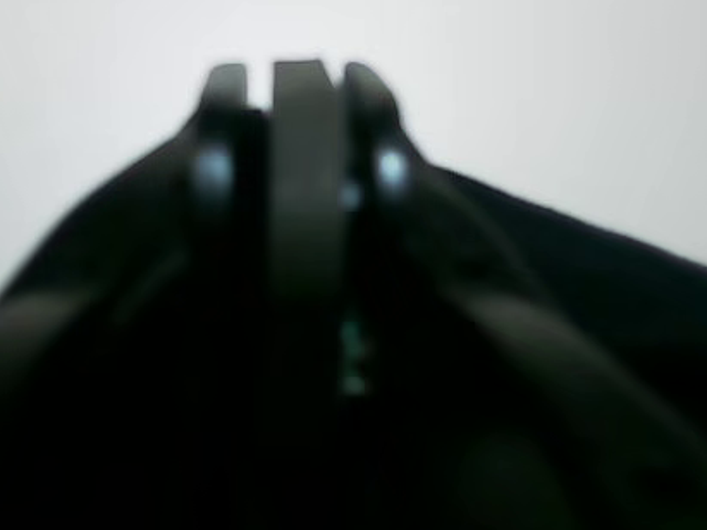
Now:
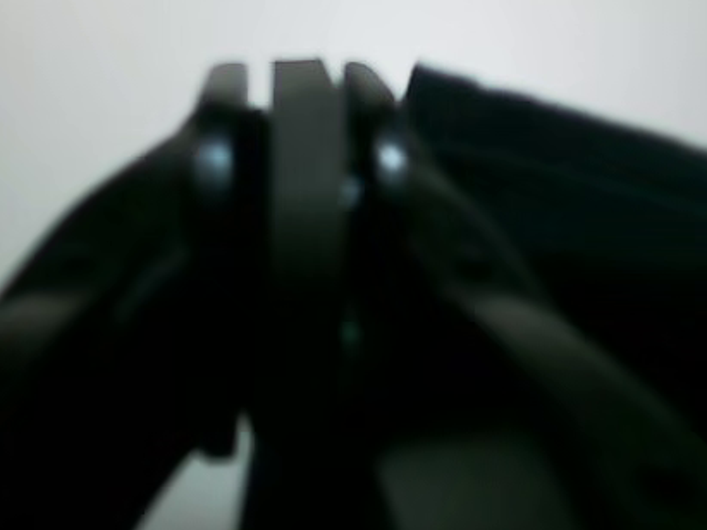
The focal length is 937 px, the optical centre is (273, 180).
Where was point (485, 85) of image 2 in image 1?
hidden
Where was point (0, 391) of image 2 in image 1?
on the gripper
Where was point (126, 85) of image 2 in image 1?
out of view
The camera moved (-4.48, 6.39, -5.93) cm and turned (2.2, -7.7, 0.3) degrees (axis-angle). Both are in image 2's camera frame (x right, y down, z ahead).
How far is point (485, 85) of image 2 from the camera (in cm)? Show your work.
In image 1: hidden, so can't triangulate
Depth ≈ 25.3 cm
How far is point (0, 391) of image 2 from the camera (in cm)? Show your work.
In image 1: it moves with the camera, so can't triangulate
Depth ≈ 6.9 cm
